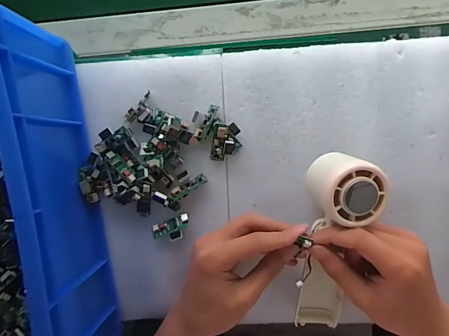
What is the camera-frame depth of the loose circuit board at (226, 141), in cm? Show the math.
Edge pixels: (222, 122), (222, 161)
Real span parallel to the image plane ≈ 3.7 cm
Span in pixels = 161 − 122 = 39 px
Focal length ≈ 350 px
Depth = focal length × real span / span in pixels = 350 × 3.7 / 39 = 33.2 cm
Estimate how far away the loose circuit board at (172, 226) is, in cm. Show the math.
Edge pixels: (153, 237), (188, 222)
Real span parallel to the image plane ≈ 3.9 cm
Span in pixels = √((188 − 153)² + (237 − 222)²) = 38 px
Depth = focal length × real span / span in pixels = 350 × 3.9 / 38 = 35.9 cm
